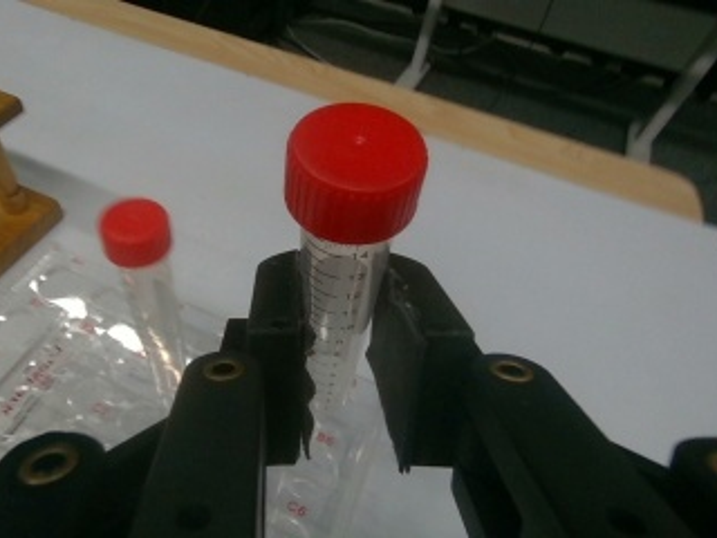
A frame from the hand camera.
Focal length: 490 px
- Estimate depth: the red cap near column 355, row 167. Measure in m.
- 0.057 m
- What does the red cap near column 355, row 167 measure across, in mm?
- 16 mm
